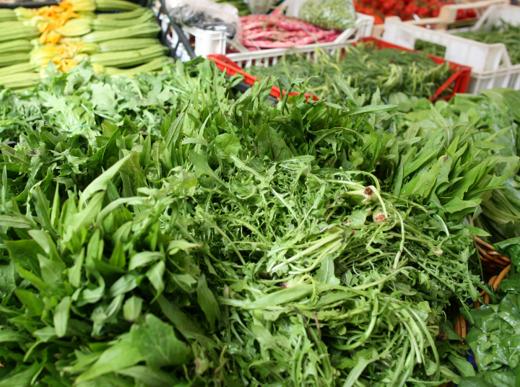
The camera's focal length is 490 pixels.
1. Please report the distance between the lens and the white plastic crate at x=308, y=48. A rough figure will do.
46 inches
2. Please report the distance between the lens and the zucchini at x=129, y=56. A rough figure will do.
42 inches
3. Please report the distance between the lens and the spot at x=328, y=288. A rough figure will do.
22 inches
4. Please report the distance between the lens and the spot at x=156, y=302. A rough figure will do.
21 inches
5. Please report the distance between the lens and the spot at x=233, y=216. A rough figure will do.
24 inches
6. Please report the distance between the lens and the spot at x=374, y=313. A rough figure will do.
22 inches
